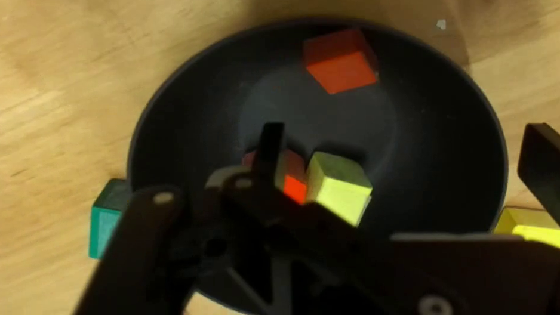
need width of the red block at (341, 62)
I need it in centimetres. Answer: Approximately 3.2 centimetres.
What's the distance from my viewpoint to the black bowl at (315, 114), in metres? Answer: Roughly 0.252 metres from the viewpoint.
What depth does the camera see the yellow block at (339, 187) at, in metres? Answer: Around 0.232 metres.
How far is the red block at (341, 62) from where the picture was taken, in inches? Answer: It's about 7.9 inches away.
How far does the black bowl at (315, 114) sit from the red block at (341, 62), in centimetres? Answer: I'd say 5.8 centimetres.
